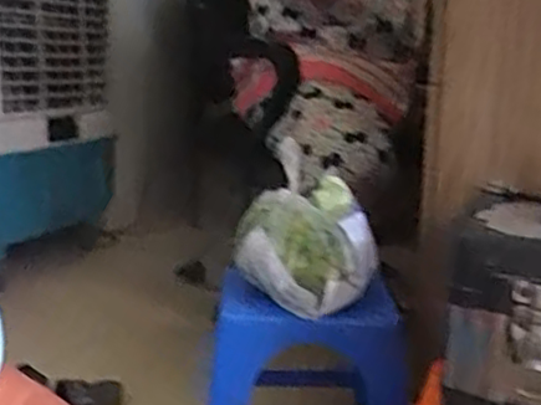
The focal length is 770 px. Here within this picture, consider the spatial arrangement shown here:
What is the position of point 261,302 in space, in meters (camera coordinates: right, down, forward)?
(-0.011, 0.125, 0.959)

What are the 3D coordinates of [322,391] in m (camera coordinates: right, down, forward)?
(0.082, 0.296, 1.201)

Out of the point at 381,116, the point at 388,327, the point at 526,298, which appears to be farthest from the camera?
the point at 381,116

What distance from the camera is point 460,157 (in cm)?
119.9

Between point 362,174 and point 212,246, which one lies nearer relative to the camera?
point 362,174

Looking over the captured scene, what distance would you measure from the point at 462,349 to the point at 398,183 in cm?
58.4

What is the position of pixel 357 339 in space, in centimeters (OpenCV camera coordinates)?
(10.5, 16.5, 92.5)

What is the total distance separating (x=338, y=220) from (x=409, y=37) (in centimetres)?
72.2

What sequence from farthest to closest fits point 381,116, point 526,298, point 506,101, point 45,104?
1. point 45,104
2. point 381,116
3. point 506,101
4. point 526,298

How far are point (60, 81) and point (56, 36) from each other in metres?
0.120

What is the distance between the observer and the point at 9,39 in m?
1.835

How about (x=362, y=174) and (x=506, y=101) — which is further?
(x=362, y=174)

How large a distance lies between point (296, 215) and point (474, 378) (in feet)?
1.108

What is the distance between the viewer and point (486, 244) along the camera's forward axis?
0.730 meters

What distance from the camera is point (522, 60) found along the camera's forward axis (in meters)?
1.048

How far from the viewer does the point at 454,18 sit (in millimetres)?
1168

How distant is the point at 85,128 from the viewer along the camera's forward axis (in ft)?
6.776

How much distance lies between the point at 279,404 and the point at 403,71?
0.690m

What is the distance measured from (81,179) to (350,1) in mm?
918

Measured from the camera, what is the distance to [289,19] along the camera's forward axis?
1.596 m

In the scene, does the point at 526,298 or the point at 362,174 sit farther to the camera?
the point at 362,174

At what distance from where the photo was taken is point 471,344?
737 mm

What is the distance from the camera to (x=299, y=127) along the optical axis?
1.402 meters
